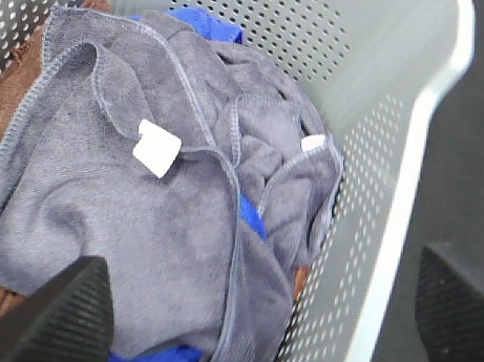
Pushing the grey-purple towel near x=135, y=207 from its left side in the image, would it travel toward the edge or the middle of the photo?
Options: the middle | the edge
the middle
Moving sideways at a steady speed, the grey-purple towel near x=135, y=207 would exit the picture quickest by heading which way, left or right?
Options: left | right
left
